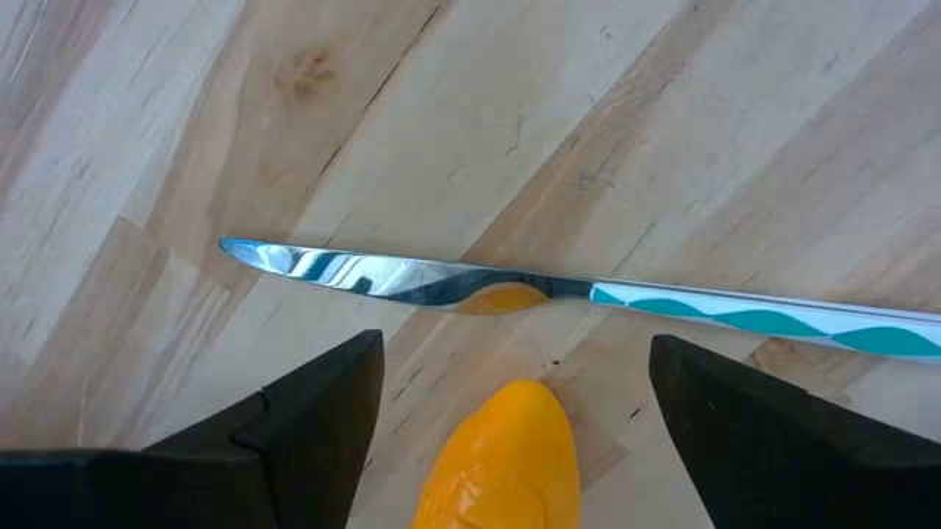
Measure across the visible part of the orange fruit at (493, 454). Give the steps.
Actual span ≈ 4.0 cm
Edges: (438, 454), (575, 454)
Span in the image = 575 - 438 = 137 px
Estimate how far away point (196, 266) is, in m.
0.149
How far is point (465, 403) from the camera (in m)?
0.165
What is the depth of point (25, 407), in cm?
16.9
